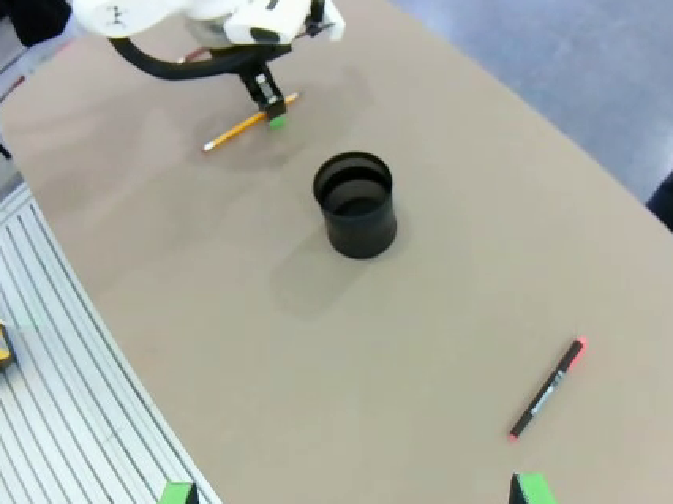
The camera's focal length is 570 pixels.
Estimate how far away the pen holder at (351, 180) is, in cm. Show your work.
Actual size ≈ 11.8 cm
Opposite edges: (350, 152), (359, 257)
Size in pixels = √((359 − 350)² + (257 − 152)²) = 105 px
Depth = focal length × actual size / size in pixels = 570 × 11.8 / 105 = 64.1 cm
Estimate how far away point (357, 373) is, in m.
0.615
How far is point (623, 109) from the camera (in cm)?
173.9
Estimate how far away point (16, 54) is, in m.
2.191
